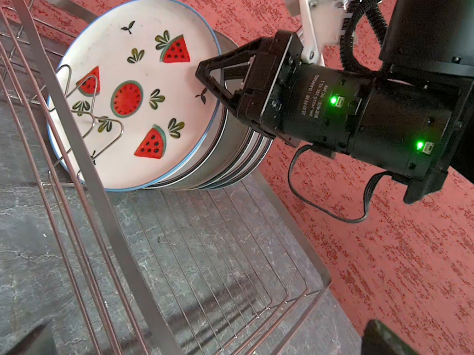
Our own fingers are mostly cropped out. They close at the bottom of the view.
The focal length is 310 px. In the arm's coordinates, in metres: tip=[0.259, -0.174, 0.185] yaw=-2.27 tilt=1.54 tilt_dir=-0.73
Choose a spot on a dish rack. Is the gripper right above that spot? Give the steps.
Dish rack: at (195, 257)
Spot straight below the gripper: below the picture
Gap right in the picture ≈ 0.133 m
Gap up in the picture ≈ 0.250 m
Picture right, in the arm's axes = (cos(yaw), sin(yaw)) = (cos(-2.27), sin(-2.27)) = (-0.644, -0.765)
Picture up, in the arm's axes = (-sin(yaw), cos(yaw)) = (0.765, -0.644)
Move = gap right × picture right + gap up × picture up = 0.133 × (-0.644, -0.765) + 0.250 × (0.765, -0.644) = (0.106, -0.263) m
New position = tip + move = (0.259, -0.174) + (0.106, -0.263) = (0.365, -0.437) m
Distance to move = √(0.106² + (-0.263)²) = 0.284 m
Lined up (within 0.02 m)? 0.284 ≥ 0.02, so no
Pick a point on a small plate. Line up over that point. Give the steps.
Small plate: at (143, 109)
Spot straight below the gripper: below the picture
Gap right in the picture ≈ -0.033 m
Gap up in the picture ≈ 0.257 m
Picture right, in the arm's axes = (cos(yaw), sin(yaw)) = (cos(-2.27), sin(-2.27)) = (-0.644, -0.765)
Picture up, in the arm's axes = (-sin(yaw), cos(yaw)) = (0.765, -0.644)
Move = gap right × picture right + gap up × picture up = -0.033 × (-0.644, -0.765) + 0.257 × (0.765, -0.644) = (0.218, -0.140) m
New position = tip + move = (0.259, -0.174) + (0.218, -0.140) = (0.477, -0.314) m
Distance to move = √(0.218² + (-0.140)²) = 0.259 m
Lined up already (within 0.02 m)? 0.259 ≥ 0.02, so no
